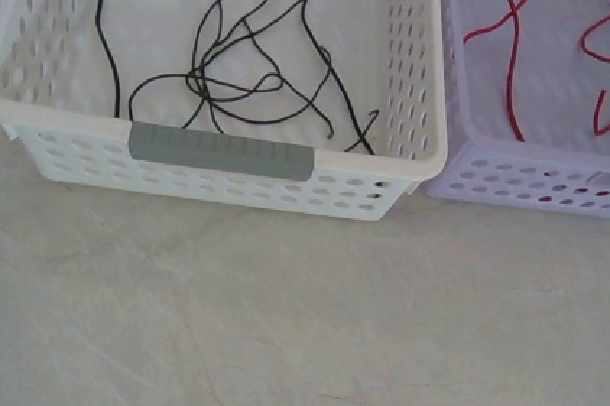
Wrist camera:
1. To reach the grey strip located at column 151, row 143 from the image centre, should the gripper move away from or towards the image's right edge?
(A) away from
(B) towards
(A)
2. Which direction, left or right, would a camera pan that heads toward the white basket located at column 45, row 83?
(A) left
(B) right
(A)
